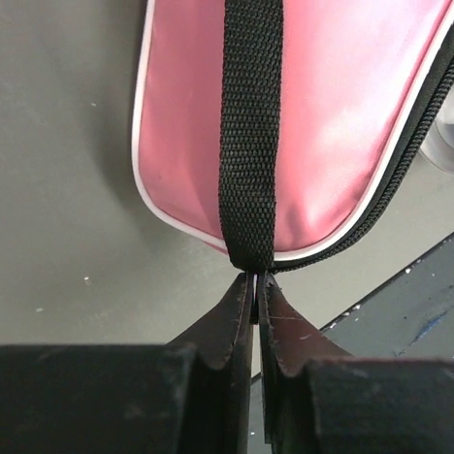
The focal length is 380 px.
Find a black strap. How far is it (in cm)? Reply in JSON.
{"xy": [252, 21], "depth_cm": 10.9}
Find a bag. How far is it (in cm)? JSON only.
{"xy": [284, 113], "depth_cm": 11.2}
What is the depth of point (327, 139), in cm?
11.5
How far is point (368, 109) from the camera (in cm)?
11.3
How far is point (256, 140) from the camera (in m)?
0.11
